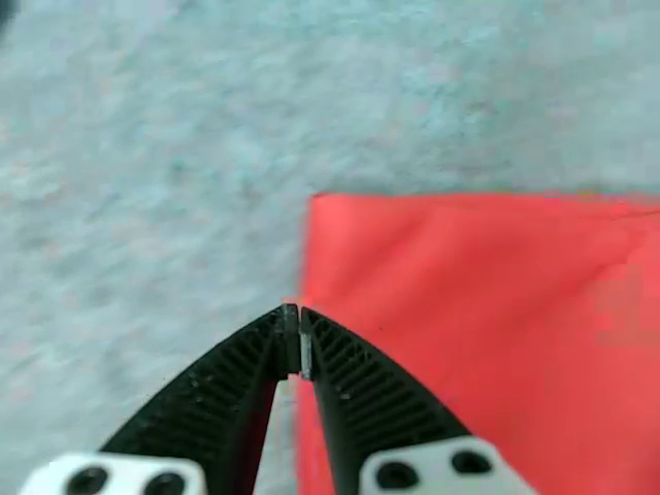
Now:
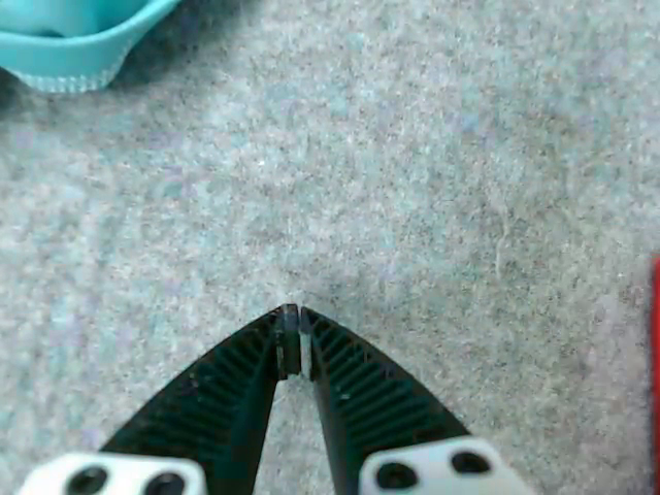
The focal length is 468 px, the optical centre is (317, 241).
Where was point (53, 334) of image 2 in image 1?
out of view
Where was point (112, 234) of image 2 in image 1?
out of view
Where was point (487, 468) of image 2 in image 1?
on the gripper
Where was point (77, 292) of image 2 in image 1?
out of view
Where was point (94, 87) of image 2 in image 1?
out of view
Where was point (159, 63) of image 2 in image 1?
out of view
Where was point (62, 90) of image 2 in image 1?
out of view
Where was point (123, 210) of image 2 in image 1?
out of view
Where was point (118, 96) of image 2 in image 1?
out of view
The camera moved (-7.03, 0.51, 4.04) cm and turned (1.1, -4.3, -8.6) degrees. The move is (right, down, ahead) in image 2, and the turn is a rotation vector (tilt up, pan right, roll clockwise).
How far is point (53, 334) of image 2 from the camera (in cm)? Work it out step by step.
Same point in image 1: out of view, so can't triangulate
Estimated depth ≈ 13.2 cm
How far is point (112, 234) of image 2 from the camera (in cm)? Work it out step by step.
Same point in image 1: out of view, so can't triangulate
Estimated depth ≈ 13.3 cm
